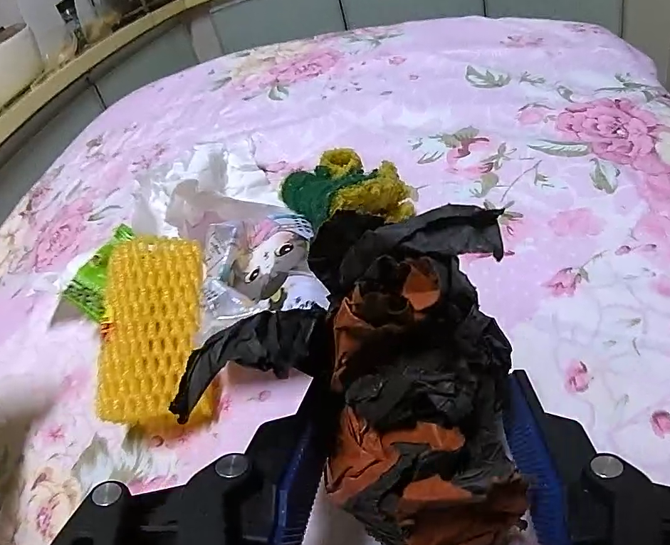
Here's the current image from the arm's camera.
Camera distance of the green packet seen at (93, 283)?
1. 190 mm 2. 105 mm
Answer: 1. 190 mm
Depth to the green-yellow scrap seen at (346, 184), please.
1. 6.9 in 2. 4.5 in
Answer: 1. 6.9 in
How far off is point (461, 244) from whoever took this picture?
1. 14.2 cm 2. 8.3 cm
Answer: 2. 8.3 cm
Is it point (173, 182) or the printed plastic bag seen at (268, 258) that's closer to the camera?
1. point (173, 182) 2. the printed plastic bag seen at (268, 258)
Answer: 2. the printed plastic bag seen at (268, 258)
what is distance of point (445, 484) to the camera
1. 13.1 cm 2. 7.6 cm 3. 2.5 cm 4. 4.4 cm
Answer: 2. 7.6 cm
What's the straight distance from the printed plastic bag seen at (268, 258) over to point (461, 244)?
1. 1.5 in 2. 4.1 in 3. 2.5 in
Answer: 2. 4.1 in
